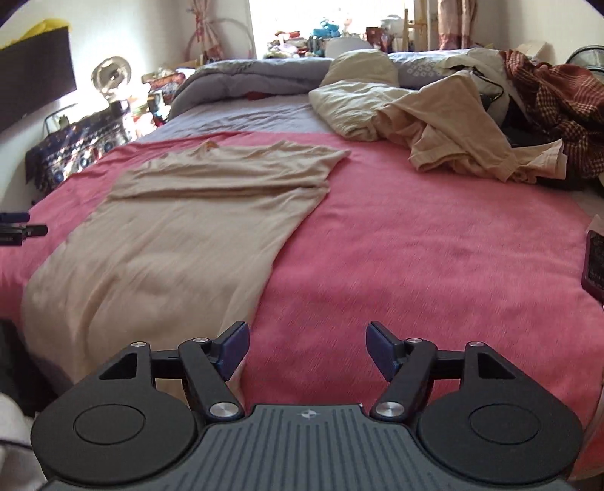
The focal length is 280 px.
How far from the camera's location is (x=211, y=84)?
100.9cm

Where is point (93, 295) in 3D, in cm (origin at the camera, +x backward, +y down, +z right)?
(-22.3, 3.5, -21.6)

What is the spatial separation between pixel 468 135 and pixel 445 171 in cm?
8.8

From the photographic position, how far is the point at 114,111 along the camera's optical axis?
128.9 cm

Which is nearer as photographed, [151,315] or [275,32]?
[151,315]

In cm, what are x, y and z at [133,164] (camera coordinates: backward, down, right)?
(-56.2, -23.3, -42.4)

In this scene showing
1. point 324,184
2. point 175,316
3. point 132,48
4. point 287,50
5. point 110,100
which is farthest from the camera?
point 287,50

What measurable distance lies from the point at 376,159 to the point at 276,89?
78.5cm

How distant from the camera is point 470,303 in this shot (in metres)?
0.196

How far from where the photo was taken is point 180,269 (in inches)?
9.52

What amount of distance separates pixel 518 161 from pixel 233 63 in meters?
1.171

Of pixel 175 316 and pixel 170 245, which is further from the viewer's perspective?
pixel 170 245

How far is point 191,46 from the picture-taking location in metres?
2.030

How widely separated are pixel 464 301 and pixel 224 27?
2951 mm

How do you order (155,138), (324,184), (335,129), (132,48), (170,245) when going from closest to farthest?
(170,245), (324,184), (335,129), (155,138), (132,48)

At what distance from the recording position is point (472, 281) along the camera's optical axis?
21.6cm

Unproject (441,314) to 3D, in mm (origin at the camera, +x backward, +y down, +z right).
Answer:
(-192, 40, 100)

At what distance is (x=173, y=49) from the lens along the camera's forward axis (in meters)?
1.947

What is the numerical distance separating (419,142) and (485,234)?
228 millimetres

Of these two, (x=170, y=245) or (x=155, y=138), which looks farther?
(x=155, y=138)

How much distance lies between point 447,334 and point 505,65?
0.742m

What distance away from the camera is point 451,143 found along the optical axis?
1.329 ft

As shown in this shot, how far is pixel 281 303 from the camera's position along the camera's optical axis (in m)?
0.211
